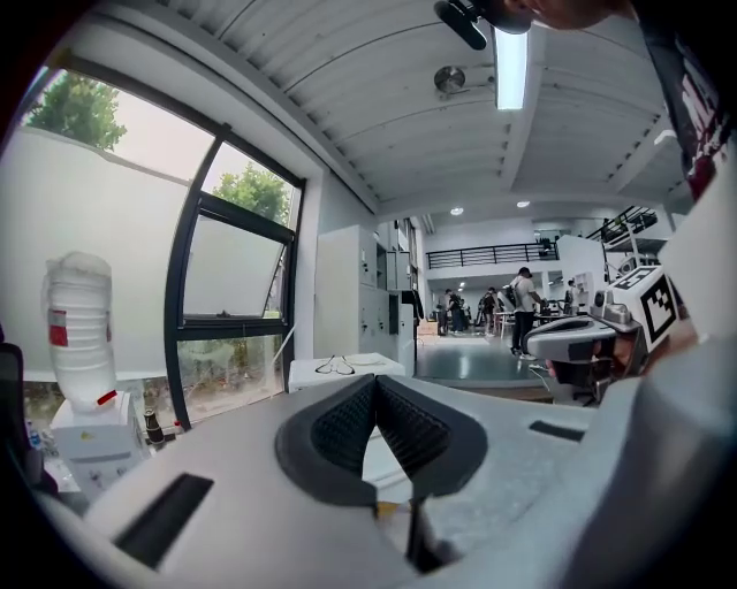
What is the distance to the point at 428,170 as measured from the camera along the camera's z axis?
6.111ft

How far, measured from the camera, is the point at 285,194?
1525 millimetres

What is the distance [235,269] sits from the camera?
3.883ft

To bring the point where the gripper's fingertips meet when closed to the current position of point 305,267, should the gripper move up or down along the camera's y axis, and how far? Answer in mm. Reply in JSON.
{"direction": "up", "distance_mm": 259}

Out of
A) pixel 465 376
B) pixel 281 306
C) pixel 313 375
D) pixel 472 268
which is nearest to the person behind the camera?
pixel 313 375

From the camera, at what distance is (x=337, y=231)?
52.40 inches

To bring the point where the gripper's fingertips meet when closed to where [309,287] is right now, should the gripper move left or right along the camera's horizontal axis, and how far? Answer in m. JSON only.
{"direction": "left", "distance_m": 0.525}

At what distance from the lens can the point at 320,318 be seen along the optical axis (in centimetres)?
131.8

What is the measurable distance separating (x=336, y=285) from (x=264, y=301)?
0.822 m

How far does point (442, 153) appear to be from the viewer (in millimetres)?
1552

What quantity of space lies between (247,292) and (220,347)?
0.522 m

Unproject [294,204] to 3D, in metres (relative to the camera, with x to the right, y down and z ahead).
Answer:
(-0.788, -0.893, 1.588)

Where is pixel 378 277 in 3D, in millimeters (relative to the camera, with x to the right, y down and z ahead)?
(73, -135, 1761)

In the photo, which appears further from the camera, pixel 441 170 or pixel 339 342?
pixel 441 170

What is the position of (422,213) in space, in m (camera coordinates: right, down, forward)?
(0.761, -1.164, 2.415)

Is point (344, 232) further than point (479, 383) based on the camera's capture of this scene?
No

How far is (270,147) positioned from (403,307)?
2139 mm

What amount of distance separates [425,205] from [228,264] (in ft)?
7.877

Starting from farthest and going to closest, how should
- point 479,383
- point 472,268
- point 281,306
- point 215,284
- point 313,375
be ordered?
1. point 472,268
2. point 479,383
3. point 281,306
4. point 215,284
5. point 313,375

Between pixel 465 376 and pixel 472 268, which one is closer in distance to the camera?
pixel 465 376

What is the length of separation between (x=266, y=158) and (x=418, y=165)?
1.653m

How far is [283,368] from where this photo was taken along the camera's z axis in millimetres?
1415

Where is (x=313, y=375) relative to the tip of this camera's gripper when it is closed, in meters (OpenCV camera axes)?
(-0.200, 0.232, 0.424)

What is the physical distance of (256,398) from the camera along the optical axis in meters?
1.290

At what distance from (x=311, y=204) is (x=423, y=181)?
1.530m

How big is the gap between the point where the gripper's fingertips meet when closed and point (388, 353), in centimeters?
163.1

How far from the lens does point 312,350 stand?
1.321 meters
